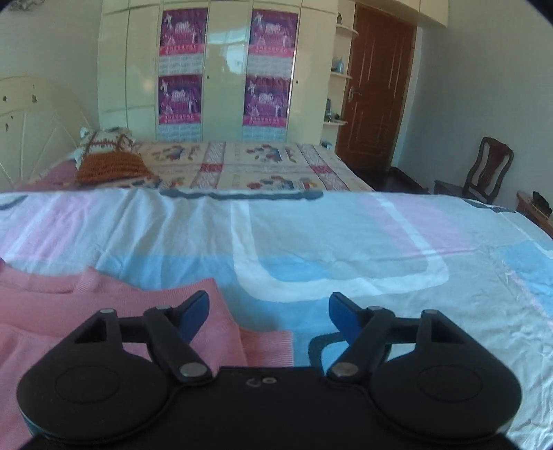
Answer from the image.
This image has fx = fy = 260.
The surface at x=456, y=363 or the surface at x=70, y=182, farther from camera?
Comparing how far the surface at x=456, y=363 and the surface at x=70, y=182 are from the camera, the farther is the surface at x=70, y=182.

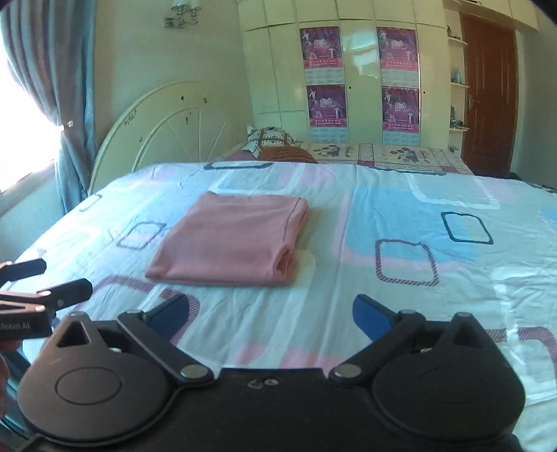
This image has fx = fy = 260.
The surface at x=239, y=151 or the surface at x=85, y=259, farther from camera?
Comparing how far the surface at x=239, y=151 and the surface at x=85, y=259 are from the camera, the farther is the surface at x=239, y=151.

